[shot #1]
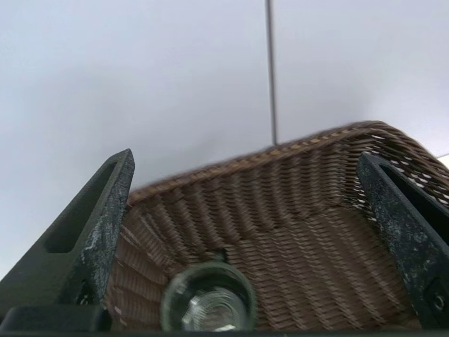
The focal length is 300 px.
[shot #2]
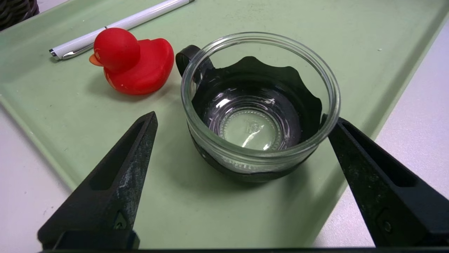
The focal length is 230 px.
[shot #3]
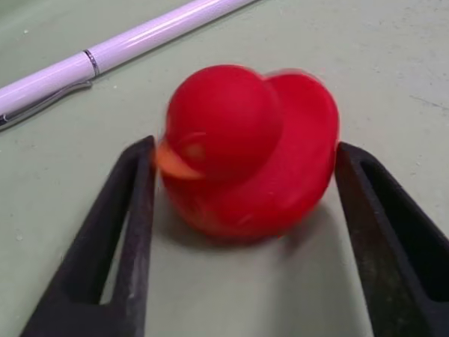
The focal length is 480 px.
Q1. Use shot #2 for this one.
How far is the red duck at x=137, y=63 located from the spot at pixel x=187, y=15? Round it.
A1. about 9cm

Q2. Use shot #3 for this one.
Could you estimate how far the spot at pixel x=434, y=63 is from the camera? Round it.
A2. about 17cm

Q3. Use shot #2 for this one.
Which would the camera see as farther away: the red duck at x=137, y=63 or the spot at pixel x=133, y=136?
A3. the red duck at x=137, y=63

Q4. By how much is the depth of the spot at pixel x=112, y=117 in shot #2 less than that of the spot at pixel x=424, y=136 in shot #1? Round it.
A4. 21cm

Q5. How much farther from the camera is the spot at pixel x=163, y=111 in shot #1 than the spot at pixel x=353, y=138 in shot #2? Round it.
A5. 15cm

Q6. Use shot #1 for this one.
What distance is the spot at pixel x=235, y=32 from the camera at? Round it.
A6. about 22cm

